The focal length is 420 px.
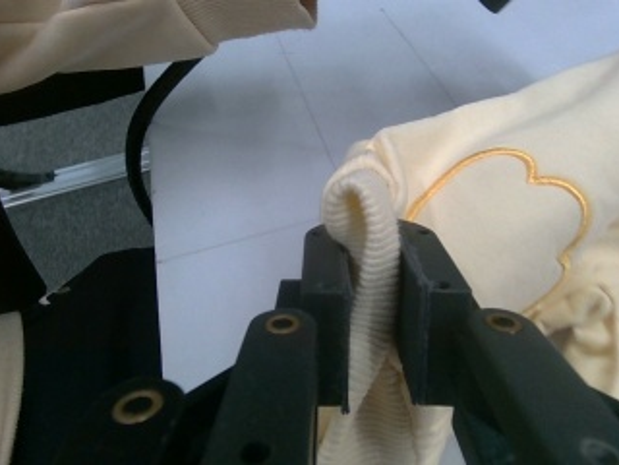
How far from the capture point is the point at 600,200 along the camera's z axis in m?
0.13

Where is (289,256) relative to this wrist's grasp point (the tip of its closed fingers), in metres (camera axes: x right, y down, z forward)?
(-0.024, 0.006, 0.107)

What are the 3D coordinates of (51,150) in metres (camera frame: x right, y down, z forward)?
(-0.767, -0.245, 1.279)

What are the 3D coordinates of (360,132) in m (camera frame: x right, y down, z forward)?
(0.033, -0.064, 0.268)

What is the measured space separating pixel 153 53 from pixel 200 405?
0.24 m

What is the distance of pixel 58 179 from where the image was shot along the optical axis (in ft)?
3.90

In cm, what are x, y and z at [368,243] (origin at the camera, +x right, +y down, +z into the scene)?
(1.3, 0.2, 9.0)

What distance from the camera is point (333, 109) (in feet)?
0.93

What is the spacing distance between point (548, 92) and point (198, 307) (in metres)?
0.18

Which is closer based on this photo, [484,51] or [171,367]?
[171,367]

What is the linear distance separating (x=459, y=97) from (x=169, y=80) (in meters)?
0.19

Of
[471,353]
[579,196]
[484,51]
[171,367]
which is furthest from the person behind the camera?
[484,51]

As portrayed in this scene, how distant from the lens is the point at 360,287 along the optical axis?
9.1cm

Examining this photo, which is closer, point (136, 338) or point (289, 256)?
point (289, 256)

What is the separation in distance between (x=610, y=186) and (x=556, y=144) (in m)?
0.02

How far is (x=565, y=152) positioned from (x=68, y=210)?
122.6cm

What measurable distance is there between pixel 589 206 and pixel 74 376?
0.28 metres

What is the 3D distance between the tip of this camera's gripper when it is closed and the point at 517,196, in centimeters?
6.3

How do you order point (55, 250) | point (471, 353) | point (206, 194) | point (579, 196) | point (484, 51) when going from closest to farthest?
point (471, 353) → point (579, 196) → point (206, 194) → point (484, 51) → point (55, 250)

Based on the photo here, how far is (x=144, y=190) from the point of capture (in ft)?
0.88

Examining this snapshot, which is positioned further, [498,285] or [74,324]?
[74,324]

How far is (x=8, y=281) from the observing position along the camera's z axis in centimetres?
37.6

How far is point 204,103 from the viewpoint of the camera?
29.8 cm

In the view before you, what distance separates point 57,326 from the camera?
0.28 m

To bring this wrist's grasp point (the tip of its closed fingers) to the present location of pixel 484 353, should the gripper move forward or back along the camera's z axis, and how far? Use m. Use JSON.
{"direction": "back", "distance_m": 0.049}

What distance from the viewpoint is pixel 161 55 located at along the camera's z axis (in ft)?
0.82

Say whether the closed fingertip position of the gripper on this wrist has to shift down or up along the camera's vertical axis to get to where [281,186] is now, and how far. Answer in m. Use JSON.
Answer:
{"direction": "up", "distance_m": 0.033}
